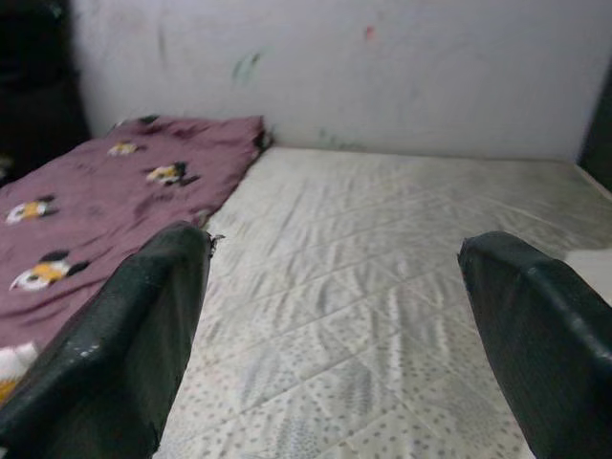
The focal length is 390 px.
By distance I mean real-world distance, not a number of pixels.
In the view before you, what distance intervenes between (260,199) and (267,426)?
637 mm

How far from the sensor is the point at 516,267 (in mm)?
77

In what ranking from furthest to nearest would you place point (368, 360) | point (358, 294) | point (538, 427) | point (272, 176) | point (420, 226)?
1. point (272, 176)
2. point (420, 226)
3. point (358, 294)
4. point (368, 360)
5. point (538, 427)

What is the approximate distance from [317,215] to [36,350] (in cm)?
61.1

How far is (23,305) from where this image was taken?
66.9cm

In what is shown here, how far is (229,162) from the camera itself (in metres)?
1.20

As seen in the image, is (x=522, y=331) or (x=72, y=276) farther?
(x=72, y=276)

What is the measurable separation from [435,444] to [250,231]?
56.7 cm

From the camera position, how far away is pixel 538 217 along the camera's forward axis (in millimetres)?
943

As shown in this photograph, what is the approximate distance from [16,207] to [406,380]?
100.7 cm

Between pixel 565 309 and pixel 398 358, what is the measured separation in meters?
0.55

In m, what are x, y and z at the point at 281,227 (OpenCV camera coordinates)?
(-0.059, 0.004, 0.908)

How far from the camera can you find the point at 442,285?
72.5 centimetres

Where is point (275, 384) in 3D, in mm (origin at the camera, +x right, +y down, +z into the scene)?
(-43, 220, 539)

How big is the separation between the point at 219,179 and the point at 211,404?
0.70 m

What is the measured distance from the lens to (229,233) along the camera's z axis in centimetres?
88.3

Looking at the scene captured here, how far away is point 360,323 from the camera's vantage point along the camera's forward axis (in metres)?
0.64

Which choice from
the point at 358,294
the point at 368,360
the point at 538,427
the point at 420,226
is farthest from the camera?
the point at 420,226

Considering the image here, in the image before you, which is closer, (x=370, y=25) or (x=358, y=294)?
(x=358, y=294)

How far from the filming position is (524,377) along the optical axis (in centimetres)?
7.6

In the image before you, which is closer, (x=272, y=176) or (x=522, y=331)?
(x=522, y=331)

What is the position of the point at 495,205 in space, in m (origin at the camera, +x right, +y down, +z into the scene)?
(0.484, -0.052, 1.000)

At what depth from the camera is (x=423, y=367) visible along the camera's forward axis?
564 mm
